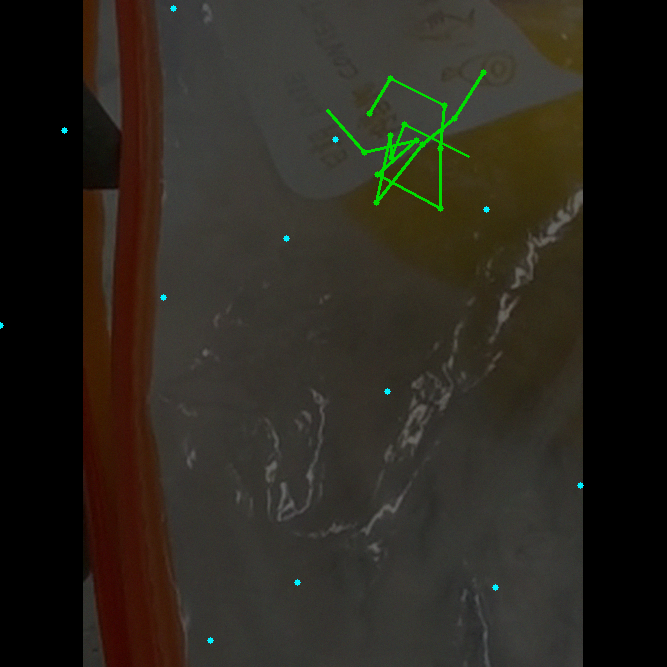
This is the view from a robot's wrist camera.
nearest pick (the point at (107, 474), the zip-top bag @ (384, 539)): The point at (107, 474).
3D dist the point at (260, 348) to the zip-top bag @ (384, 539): 6.9 cm.
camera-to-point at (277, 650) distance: 16.2 cm.
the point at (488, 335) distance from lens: 22.0 cm.
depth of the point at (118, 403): 12.2 cm.
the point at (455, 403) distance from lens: 21.9 cm.
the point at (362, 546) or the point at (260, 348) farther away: The point at (260, 348).
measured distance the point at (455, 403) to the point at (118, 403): 11.5 cm.
